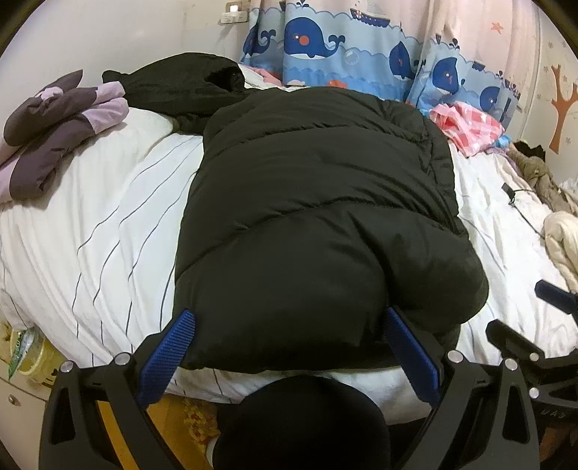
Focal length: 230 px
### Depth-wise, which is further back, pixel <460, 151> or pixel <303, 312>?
pixel <460, 151>

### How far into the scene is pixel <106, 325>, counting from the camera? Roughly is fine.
approximately 18 centimetres

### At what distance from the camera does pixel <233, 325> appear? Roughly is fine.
approximately 10 centimetres

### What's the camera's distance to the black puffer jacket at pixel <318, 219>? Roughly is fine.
approximately 11 centimetres

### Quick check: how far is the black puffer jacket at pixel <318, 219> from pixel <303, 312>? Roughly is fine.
approximately 4 centimetres

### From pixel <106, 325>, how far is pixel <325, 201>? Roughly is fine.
approximately 26 centimetres

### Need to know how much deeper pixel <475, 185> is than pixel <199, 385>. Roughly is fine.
approximately 31 centimetres

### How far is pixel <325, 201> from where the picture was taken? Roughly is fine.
approximately 12 centimetres

